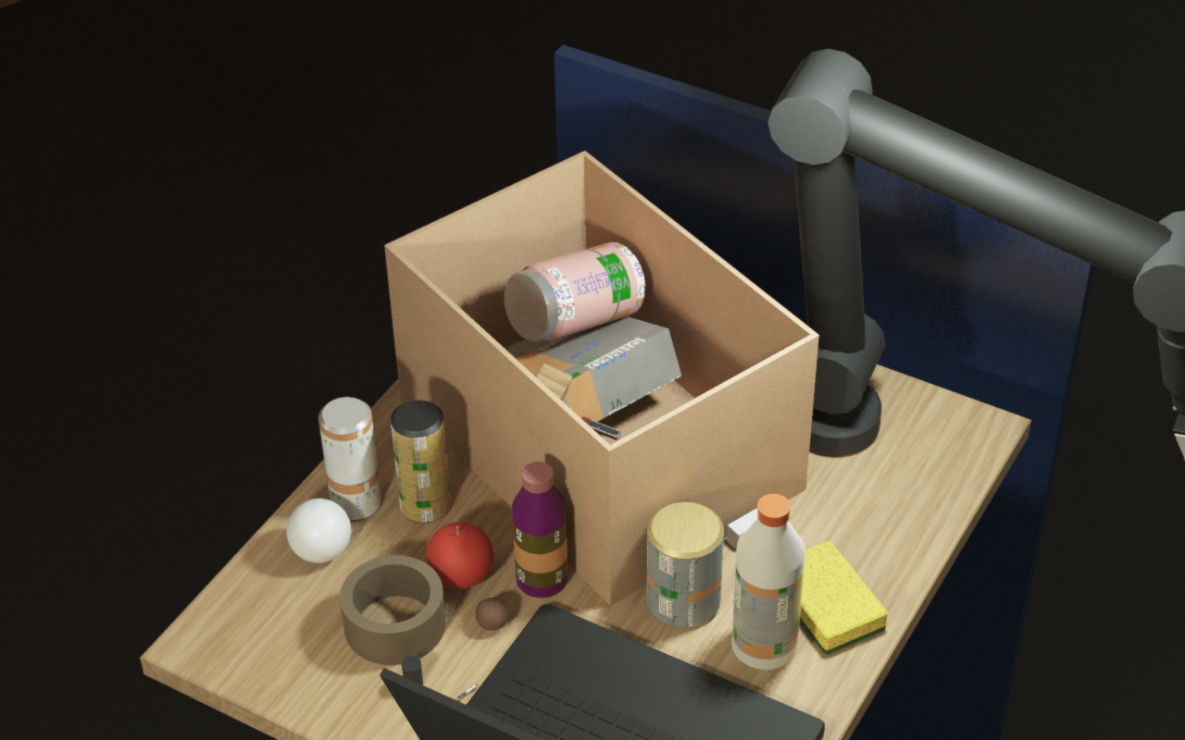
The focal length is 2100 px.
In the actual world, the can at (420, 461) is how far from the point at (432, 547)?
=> 0.09 m
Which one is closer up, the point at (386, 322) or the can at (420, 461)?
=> the can at (420, 461)
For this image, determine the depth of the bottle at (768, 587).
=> 1.95 m
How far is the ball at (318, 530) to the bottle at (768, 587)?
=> 0.46 m
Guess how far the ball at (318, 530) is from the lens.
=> 2.10 m
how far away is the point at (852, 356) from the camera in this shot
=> 2.17 m
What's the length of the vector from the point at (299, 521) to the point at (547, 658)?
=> 0.29 m
